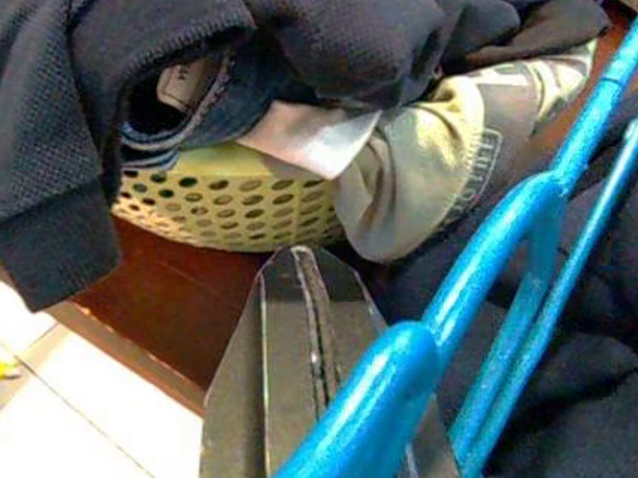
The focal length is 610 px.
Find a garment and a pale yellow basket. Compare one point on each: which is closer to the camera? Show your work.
Garment: pixel (437, 156), depth ≈ 18.7 cm
Pale yellow basket: pixel (227, 197), depth ≈ 22.7 cm
Compare the depths: 18.7 < 22.7
Answer: garment
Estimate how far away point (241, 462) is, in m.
0.066
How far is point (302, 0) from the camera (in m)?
0.120
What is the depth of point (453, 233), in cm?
20.1
